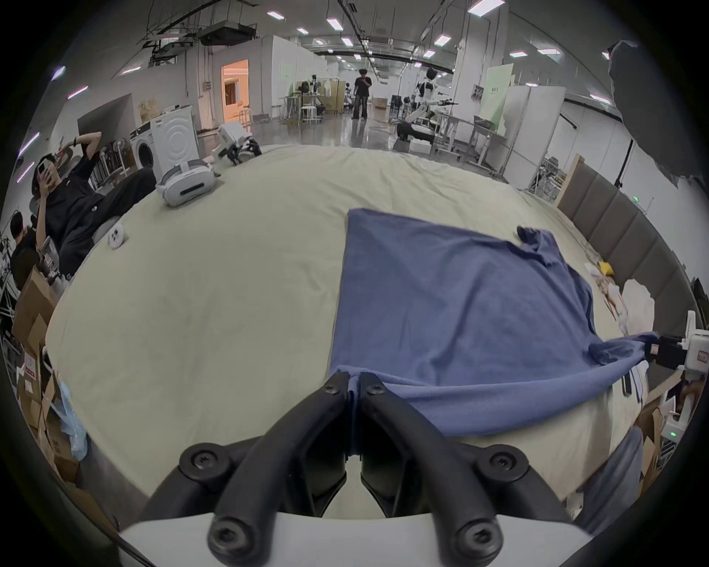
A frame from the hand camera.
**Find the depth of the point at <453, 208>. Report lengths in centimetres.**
From the viewpoint of this photo, the point at <453, 208> is 50.2 cm away.

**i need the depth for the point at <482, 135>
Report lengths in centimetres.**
The point at <482, 135> appears at a camera distance of 299.5 cm.

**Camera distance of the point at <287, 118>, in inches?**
The estimated depth of the point at <287, 118> from the camera is 171.1 in.

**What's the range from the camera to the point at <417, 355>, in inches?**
In this image, the depth of the point at <417, 355> is roughly 9.2 in.

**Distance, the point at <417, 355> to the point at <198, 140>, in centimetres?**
The point at <417, 355> and the point at <198, 140> sit about 656.6 cm from each other.

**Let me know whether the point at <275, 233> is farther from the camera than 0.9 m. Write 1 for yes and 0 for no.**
0

